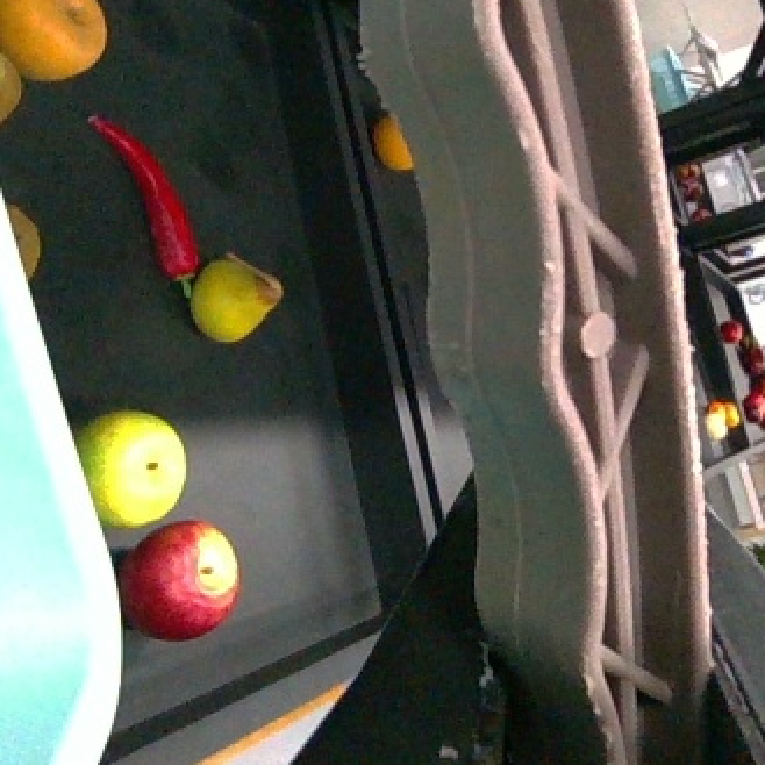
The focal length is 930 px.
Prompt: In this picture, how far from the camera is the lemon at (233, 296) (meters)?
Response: approximately 0.768 meters

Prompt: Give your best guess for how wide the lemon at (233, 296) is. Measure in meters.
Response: approximately 0.066 meters

